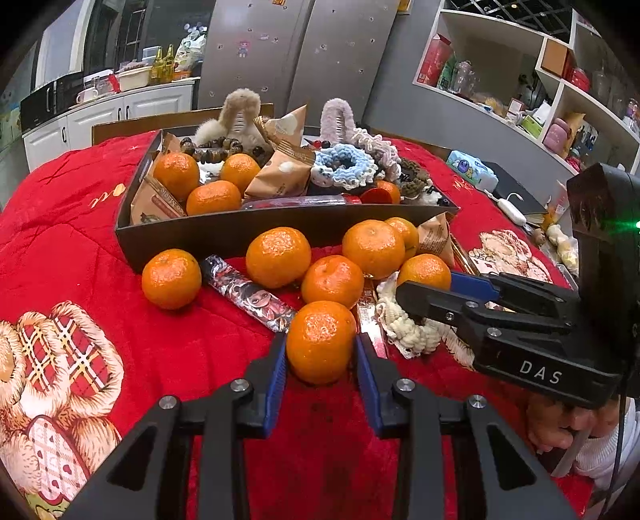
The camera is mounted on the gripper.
Find the distance between pixel (367, 159) and the camera. Answer: about 20 cm
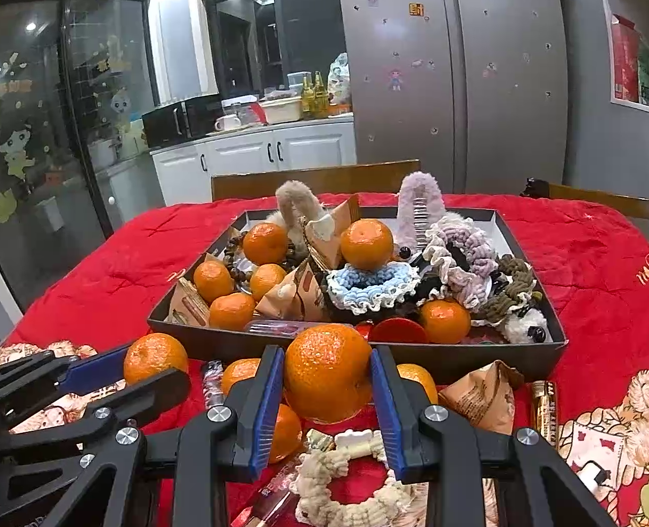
Find the distance between pixel (362, 10) and the camera. Answer: about 86 cm
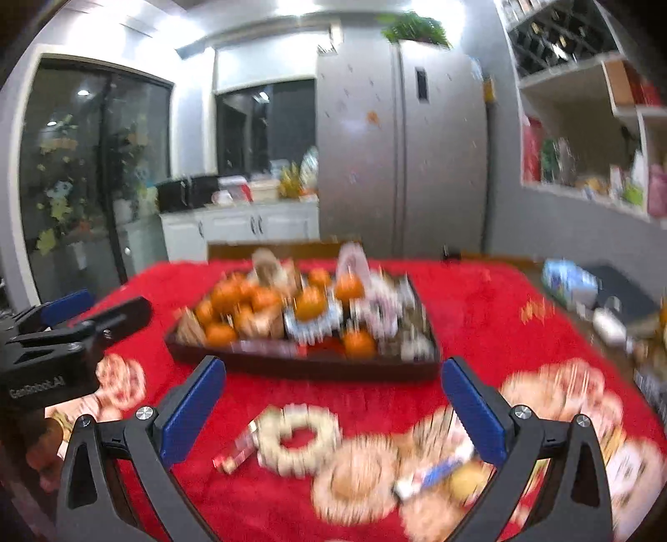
Find the distance between pixel (356, 312) and the camera. Answer: about 27 cm
